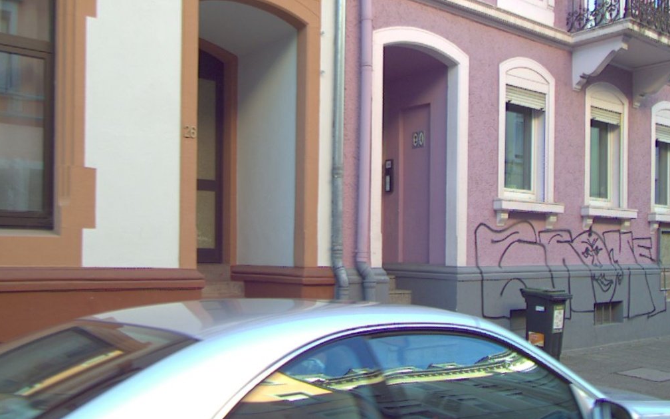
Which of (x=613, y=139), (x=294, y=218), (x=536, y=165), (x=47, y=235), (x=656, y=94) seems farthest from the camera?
(x=656, y=94)

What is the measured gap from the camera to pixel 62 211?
5112mm

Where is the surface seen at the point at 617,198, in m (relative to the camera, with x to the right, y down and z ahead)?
(4.49, -0.15, 11.06)

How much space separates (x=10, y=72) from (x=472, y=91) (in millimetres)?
6485

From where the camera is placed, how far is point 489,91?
29.1ft

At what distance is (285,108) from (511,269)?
3.94 meters

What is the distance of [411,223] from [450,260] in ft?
2.91

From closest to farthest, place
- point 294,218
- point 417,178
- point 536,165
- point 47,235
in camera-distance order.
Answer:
point 47,235, point 294,218, point 417,178, point 536,165

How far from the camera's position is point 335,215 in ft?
22.9

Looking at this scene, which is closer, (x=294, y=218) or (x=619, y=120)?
(x=294, y=218)

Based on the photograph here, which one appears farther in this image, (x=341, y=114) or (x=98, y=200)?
(x=341, y=114)

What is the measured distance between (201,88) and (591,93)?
6146mm

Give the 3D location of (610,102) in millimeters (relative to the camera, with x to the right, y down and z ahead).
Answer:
(4301, -1611, 10938)

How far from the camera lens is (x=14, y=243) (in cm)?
487

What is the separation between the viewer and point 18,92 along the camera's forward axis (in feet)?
30.4

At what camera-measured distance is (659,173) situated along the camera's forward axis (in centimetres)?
1268

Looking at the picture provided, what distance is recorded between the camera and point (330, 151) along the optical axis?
7.07 meters

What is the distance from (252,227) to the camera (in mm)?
7505

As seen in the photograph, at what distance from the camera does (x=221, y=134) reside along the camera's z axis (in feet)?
25.6

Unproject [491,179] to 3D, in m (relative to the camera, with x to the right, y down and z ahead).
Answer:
(2.02, -0.37, 8.87)

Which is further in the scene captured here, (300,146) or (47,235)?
(300,146)

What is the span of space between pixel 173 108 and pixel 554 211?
619 centimetres

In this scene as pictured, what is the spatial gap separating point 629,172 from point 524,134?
2.54 meters
